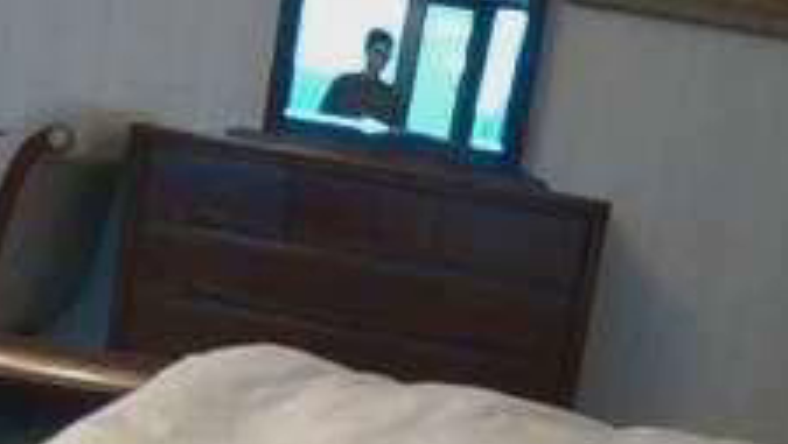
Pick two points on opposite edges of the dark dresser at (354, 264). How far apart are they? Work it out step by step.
Actual size ≈ 114.2 cm
Edge pixels: (125, 237), (595, 293)
Size in the image = √((595 − 125)² + (293 − 237)²) = 473 px
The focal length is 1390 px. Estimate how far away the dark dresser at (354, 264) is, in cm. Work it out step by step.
Distance from the camera = focal length × actual size ÷ size in the image = 1390 × 114.2 ÷ 473 = 335.6 cm
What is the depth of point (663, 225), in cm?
377.6
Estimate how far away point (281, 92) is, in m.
3.712
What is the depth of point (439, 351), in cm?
336.0
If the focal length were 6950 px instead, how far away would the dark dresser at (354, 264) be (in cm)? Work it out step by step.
Distance from the camera = focal length × actual size ÷ size in the image = 6950 × 114.2 ÷ 473 = 1678.0 cm
